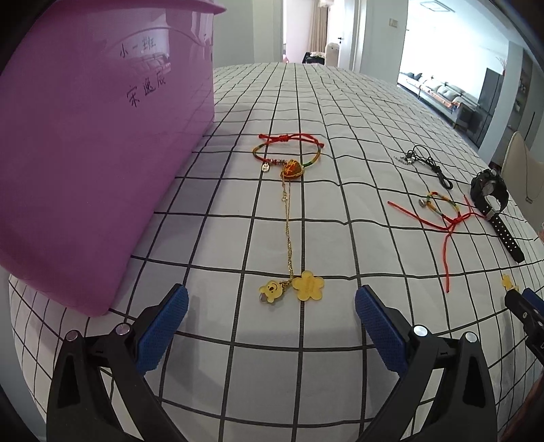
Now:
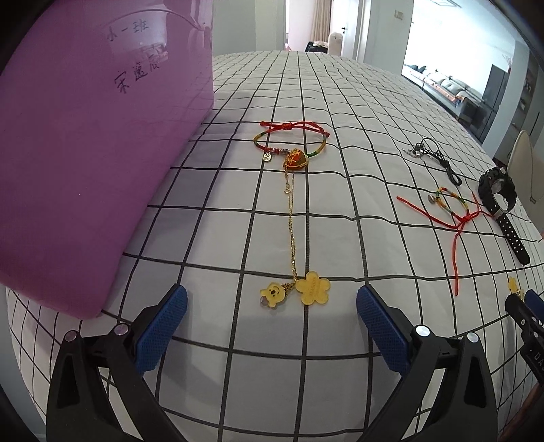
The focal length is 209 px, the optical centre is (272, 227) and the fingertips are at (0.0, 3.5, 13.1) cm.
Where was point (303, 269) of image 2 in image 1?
[299, 269]
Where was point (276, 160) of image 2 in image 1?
[273, 170]
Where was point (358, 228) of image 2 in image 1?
[350, 231]
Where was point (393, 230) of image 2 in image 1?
[384, 232]
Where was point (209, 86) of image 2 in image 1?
[210, 99]
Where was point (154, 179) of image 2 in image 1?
[160, 188]
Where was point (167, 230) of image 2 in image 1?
[172, 235]
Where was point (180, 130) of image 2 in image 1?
[183, 141]
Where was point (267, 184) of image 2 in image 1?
[265, 192]
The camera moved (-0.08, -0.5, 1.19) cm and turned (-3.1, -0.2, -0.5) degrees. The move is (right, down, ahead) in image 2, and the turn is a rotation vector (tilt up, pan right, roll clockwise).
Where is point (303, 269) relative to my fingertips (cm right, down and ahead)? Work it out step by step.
Match in image 1: (299, 269)
Lens distortion: small
With the camera's turn undone = (299, 269) rotated by (3.1, 0.2, 0.5) degrees = (299, 258)
Disparity in y = 258 - 269 = -11 px
Pixels from centre = 258 - 227 = 31 px
Depth = (focal length * move down - pixels from centre * move ahead) / disparity = (209 * (-0.5) - 31 * 1.19) / (-11) = (-104.5 - 36.89) / (-11) = -141.39 / (-11) = 12.9 cm
Right of the camera = (x - centre x) * depth / focal length = (303 - 272) * 12.9 / 209 = 1.9 cm
Down from the camera = (y - centre y) * depth / focal length = (269 - 227) * 12.9 / 209 = 2.6 cm
Offset = (right, down, depth) - fingertips = (1.9, 2.6, 12.9) - (0.0, 3.5, 13.1) = (1.9, -0.9, -0.2) cm
Would the fingertips close on that exact spot? yes
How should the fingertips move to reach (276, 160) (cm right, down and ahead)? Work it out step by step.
Match in image 1: (273, 170)
Lens distortion: small
With the camera's turn undone = (273, 170) rotated by (3.1, 0.2, 0.5) degrees = (274, 158)
Disparity in x = 274 - 276 = -2 px, too small to triangulate
Depth by eye ≈ 18.1 cm
Right of the camera ≈ 0.4 cm
Down from the camera ≈ -6.0 cm
Offset = (right, down, depth) - fingertips = (0.4, -6.0, 18.1) - (0.0, 3.5, 13.1) = (0.4, -9.5, 5.0) cm
Would the fingertips close on that exact spot? no
